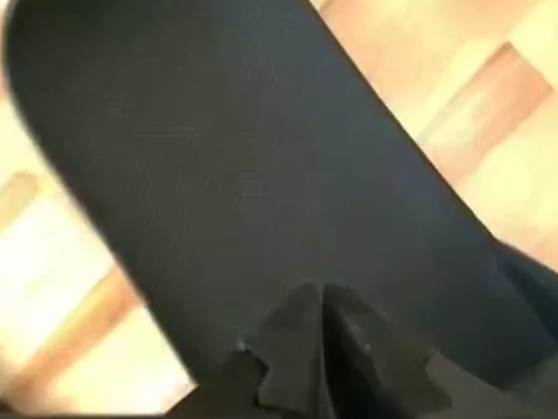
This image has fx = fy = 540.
In three-dimensional space, how far apart are the spot at <543, 335> and the spot at <293, 19>?
Answer:
about 143 mm
What's the distance from my viewpoint to the spot at <138, 178>?
Answer:
about 188 mm
The spot at <173, 151> is how far from the camera?
Answer:
about 186 mm
Please report the distance between the lens and the spot at <48, 327>.
Answer:
about 195 mm
